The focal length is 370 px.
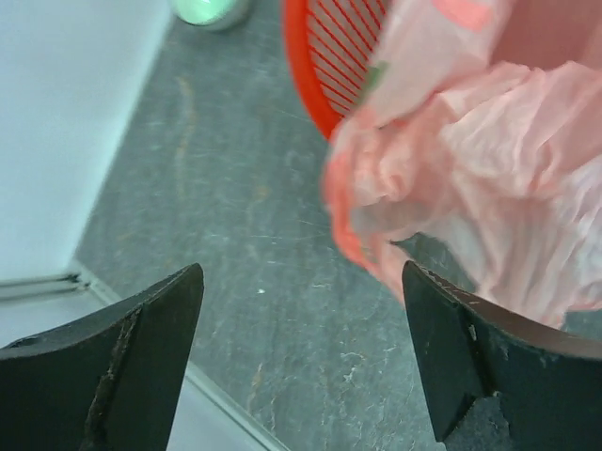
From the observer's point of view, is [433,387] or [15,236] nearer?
[433,387]

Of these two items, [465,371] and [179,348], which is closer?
[465,371]

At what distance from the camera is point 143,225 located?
55.5 centimetres

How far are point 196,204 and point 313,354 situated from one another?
0.258m

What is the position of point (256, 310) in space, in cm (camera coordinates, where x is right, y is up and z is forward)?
(-6.5, -10.8, 47.7)

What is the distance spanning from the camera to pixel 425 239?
1.303 ft

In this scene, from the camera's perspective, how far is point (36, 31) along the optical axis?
43.8 centimetres

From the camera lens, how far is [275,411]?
0.465 m

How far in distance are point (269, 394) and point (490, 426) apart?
17.04 inches

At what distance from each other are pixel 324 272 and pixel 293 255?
0.152 ft

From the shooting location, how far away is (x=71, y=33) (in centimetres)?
46.7

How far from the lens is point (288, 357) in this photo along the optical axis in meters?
0.458

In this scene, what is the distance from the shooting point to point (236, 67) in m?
0.494

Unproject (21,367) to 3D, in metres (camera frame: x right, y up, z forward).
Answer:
(-0.043, -0.022, 0.056)

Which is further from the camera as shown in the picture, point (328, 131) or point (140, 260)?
point (140, 260)

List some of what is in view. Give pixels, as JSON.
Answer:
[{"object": "bag", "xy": [451, 178]}]

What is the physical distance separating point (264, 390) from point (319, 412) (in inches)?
2.99

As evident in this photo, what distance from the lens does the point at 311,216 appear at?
44.9 centimetres
